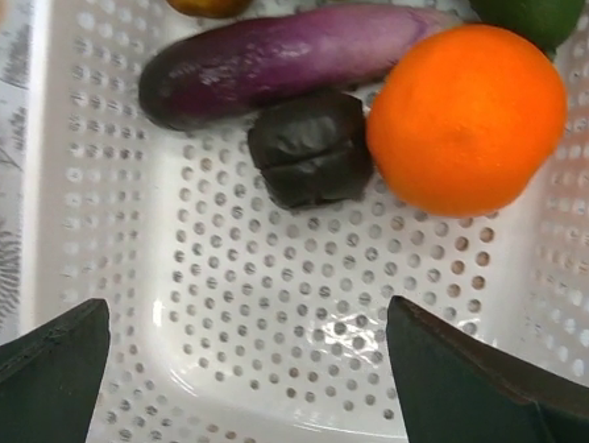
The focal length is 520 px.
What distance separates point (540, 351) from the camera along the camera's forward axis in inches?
8.93

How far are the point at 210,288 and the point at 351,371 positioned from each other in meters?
0.090

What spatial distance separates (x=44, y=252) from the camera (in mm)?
224

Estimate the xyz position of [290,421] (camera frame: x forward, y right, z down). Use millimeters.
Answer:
(285, -2, 112)

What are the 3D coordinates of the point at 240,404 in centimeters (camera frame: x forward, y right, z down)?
(29.1, -3.1, 10.5)

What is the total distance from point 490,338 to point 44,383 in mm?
221

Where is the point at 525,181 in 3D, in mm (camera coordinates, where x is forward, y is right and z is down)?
(200, 85, -15)

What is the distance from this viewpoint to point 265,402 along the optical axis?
28.8 centimetres

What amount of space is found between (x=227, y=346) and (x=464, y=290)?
131 mm

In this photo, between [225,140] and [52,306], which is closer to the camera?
[52,306]

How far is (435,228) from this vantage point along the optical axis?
0.265m

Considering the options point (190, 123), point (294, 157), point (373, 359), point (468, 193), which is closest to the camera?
point (468, 193)

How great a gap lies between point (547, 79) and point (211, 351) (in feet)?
0.693

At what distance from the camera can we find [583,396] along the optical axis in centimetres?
8.4

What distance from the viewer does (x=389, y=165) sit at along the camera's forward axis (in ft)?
0.692

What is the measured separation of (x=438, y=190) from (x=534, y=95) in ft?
0.149

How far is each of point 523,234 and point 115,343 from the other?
0.711 feet

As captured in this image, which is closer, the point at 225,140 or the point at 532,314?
the point at 532,314

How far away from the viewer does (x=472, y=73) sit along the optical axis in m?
0.189

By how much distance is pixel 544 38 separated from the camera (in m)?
0.221

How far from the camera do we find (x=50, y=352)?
0.336ft

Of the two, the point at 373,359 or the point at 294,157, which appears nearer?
the point at 294,157

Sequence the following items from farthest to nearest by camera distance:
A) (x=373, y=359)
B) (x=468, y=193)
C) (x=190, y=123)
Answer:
(x=373, y=359), (x=190, y=123), (x=468, y=193)
